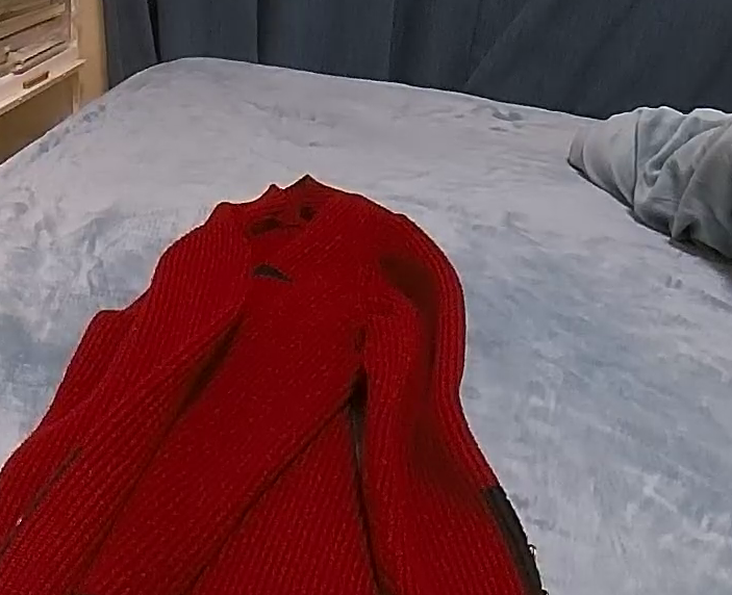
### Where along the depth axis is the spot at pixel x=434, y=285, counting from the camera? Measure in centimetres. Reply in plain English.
The distance between the lens and the spot at pixel x=434, y=285 is 67.3 cm.

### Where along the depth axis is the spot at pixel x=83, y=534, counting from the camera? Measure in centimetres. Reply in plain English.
The distance between the lens and the spot at pixel x=83, y=534 is 37.6 cm.

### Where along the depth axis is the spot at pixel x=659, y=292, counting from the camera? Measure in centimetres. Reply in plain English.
The distance between the lens and the spot at pixel x=659, y=292 is 87.0 cm.

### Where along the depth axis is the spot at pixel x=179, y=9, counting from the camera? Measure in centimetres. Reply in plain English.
The distance between the lens and the spot at pixel x=179, y=9 is 154.1 cm.

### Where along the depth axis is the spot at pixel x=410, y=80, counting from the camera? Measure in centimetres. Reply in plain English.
The distance between the lens and the spot at pixel x=410, y=80 is 160.6 cm.

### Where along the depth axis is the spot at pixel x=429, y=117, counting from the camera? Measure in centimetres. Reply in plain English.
The distance between the lens and the spot at pixel x=429, y=117 is 138.7 cm.

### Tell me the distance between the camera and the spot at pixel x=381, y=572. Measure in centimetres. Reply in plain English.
Relative to the camera, the spot at pixel x=381, y=572 sits at a depth of 42.8 cm.

